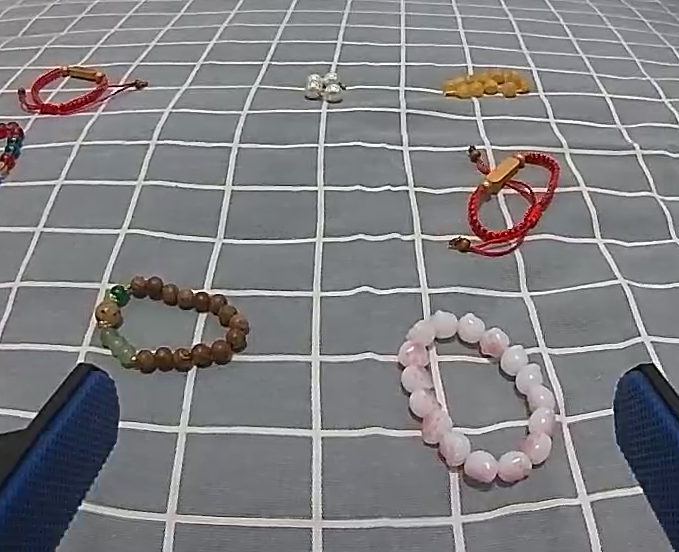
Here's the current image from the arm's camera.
**camera to the spot at (55, 412) distance pls
Tell me briefly.**
I'd estimate 9.3cm.

**Need depth of the spot at (247, 128) from the camera. Tell me briefly.**
The depth is 35.9cm.

**Give me the range from the camera to the spot at (19, 260). Tell me briefly.**
The spot at (19, 260) sits about 28.5cm away.

**What's the length of the vector from the spot at (247, 128) to the spot at (91, 125)? Tell me briefly.**
approx 10.3cm

**how far apart the spot at (99, 82) and the spot at (597, 174)
Tell me briefly.**
Estimated: 34.1cm.

**From where this photo was taken, how far away is the spot at (455, 247)? Tell me briefly.**
The depth is 29.6cm.

**camera to the spot at (597, 174) distance pls
Tell me briefly.**
Maybe 33.8cm.

